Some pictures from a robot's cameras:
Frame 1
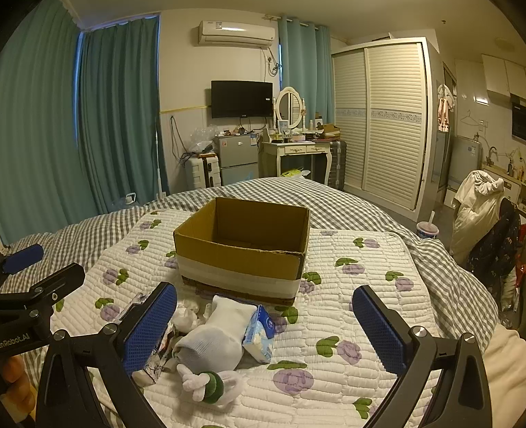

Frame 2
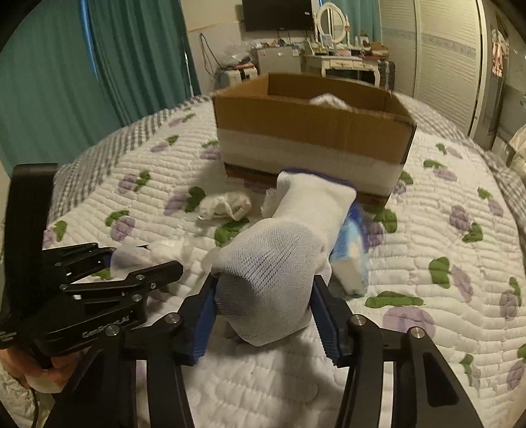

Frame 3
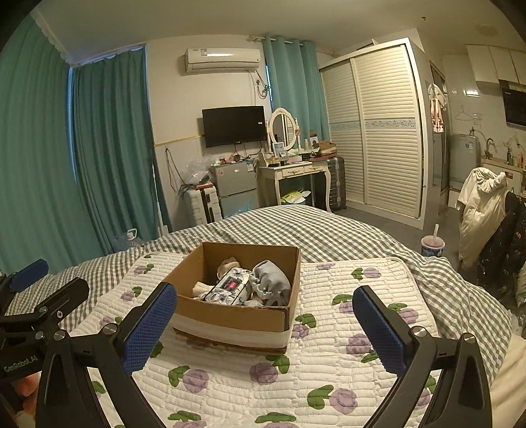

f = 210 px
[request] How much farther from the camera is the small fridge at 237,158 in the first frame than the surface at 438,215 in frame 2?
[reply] 180.8 cm
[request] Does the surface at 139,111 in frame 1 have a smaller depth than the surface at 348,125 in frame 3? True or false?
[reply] true
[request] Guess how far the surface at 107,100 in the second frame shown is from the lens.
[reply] about 143.3 cm
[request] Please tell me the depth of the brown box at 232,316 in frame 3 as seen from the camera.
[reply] about 26.8 cm
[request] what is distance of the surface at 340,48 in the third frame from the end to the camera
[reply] about 207.3 cm
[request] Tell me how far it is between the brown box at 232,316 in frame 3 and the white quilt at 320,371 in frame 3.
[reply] about 15.8 cm
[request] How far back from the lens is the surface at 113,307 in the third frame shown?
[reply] about 37.9 cm
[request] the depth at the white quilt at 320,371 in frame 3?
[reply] about 23.8 cm
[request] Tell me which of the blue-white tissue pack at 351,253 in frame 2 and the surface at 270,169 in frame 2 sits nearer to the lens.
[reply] the blue-white tissue pack at 351,253 in frame 2
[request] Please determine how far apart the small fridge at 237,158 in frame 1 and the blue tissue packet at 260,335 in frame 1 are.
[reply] about 191.1 cm
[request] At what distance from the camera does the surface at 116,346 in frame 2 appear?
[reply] about 5.3 cm
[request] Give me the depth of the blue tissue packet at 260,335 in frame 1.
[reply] about 24.0 cm
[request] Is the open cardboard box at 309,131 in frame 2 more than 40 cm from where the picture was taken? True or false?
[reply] false
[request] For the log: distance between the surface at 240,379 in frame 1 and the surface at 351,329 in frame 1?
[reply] about 19.3 cm
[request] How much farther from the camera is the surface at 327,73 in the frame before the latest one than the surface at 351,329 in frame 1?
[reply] 146.0 cm
